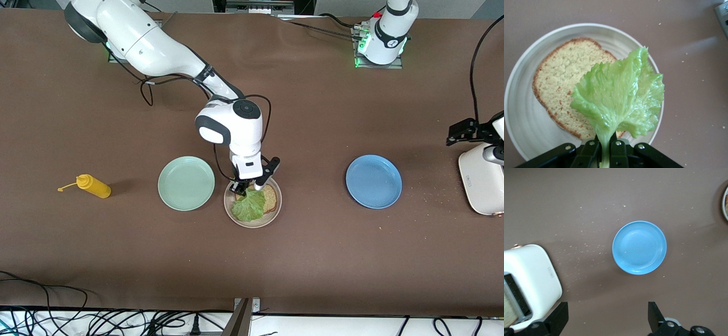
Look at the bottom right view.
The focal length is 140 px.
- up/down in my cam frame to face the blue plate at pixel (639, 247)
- Aiming the end effector at the blue plate at pixel (639, 247) requires, in the camera image, a move up.
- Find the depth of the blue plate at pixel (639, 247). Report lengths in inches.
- The distance from the camera to the blue plate at pixel (639, 247) is 20.0 in.
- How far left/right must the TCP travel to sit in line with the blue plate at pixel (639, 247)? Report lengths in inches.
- The left/right displacement of the blue plate at pixel (639, 247) relative to the tool tip is 3.7 in to the right.
